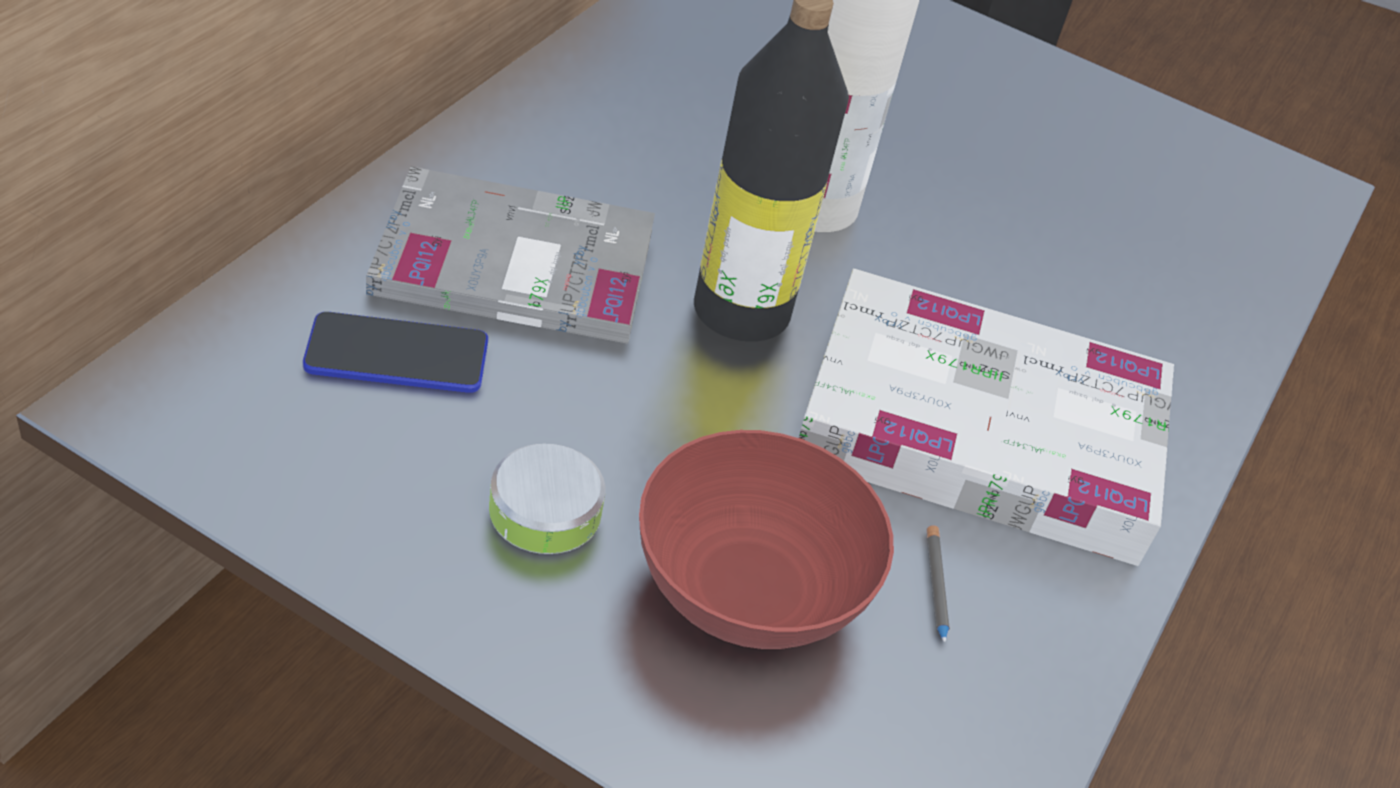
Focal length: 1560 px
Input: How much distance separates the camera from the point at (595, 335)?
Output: Approx. 1.32 meters.
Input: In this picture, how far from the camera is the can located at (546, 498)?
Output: Approx. 1.14 meters.
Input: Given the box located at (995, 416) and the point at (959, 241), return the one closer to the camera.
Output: The box located at (995, 416).
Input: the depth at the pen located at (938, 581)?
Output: Approx. 1.18 meters.
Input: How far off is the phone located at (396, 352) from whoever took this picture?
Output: Approx. 1.26 meters.
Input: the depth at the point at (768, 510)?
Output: Approx. 1.19 meters.
